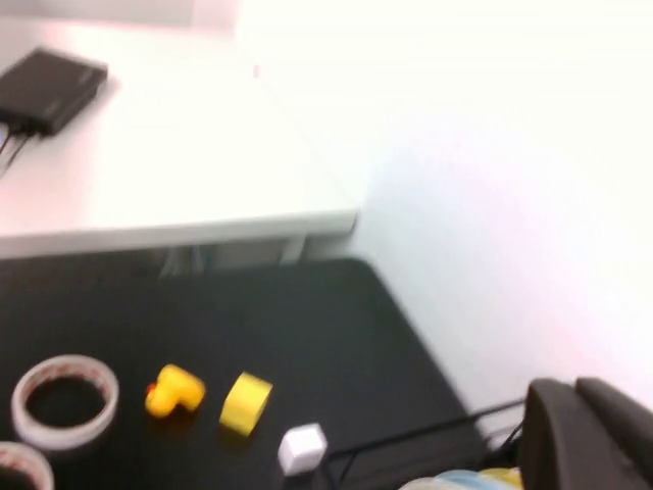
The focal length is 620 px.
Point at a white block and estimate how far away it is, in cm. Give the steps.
Location: (302, 448)
Endpoints: (278, 455), (327, 443)
Size in pixels = √((327 - 278)² + (455 - 443)²) = 50 px
Physical size ≈ 5.1 cm
Distance from the camera = focal length · physical size / size in pixels = 620 · 5.1 / 50 = 63.2 cm
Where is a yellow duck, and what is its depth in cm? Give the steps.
Location: (176, 388)
Endpoints: (158, 416), (190, 374)
Size in pixels = √((190 - 158)² + (416 - 374)²) = 53 px
Physical size ≈ 5.0 cm
Distance from the camera = focal length · physical size / size in pixels = 620 · 5.0 / 53 = 58.5 cm
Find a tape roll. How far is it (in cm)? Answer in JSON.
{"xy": [46, 438], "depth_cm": 56.1}
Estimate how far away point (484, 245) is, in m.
0.72
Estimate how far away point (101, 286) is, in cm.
72.6
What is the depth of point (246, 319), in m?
0.75
